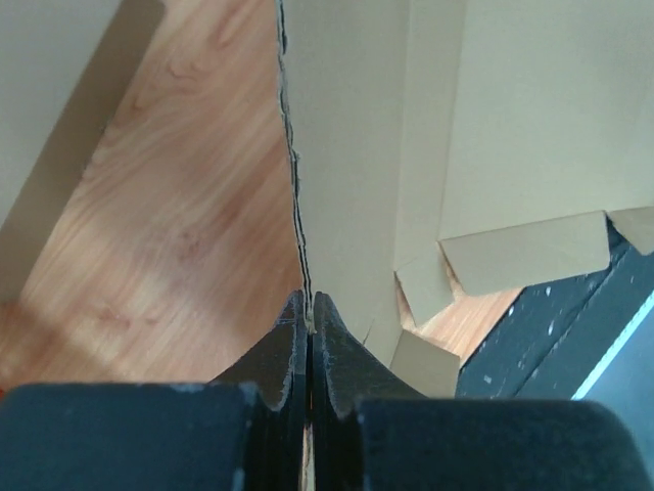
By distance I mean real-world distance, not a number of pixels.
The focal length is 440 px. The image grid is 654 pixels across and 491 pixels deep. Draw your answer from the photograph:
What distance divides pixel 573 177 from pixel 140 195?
390 mm

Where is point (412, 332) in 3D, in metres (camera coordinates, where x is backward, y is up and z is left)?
(-0.412, -0.081, -0.079)

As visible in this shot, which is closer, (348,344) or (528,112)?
(348,344)

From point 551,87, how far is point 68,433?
425mm

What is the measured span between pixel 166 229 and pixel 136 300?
0.209 ft

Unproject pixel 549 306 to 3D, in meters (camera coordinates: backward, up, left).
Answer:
(-0.444, -0.061, -0.221)

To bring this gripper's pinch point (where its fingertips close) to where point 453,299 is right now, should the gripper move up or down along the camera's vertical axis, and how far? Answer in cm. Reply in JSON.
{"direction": "down", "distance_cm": 3.2}

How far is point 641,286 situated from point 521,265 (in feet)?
0.489

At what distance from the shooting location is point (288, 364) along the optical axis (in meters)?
0.087

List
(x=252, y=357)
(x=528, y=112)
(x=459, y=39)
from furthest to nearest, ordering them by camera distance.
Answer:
(x=528, y=112) → (x=459, y=39) → (x=252, y=357)

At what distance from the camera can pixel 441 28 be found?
340 mm

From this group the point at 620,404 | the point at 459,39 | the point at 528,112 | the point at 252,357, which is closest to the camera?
the point at 252,357

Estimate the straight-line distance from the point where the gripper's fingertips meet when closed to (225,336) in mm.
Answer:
253

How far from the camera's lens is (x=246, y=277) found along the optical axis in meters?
0.380

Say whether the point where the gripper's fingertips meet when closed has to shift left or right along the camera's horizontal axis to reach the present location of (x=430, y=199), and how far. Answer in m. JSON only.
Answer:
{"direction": "right", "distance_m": 0.097}

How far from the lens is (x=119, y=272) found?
1.170 ft

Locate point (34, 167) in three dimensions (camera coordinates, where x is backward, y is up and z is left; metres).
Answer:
(-0.282, 0.051, 0.192)

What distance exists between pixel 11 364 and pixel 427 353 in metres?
0.353

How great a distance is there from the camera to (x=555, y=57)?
0.364 m

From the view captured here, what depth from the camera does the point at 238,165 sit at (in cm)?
37.0

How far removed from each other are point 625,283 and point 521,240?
0.436 feet

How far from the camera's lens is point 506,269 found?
0.418 m

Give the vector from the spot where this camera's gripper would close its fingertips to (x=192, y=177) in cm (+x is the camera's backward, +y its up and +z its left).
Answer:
(-21.4, 7.5, 10.6)

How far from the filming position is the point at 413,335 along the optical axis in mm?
412

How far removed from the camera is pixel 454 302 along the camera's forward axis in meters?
0.423

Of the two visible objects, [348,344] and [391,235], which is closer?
[348,344]

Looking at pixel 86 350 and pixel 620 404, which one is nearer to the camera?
pixel 86 350
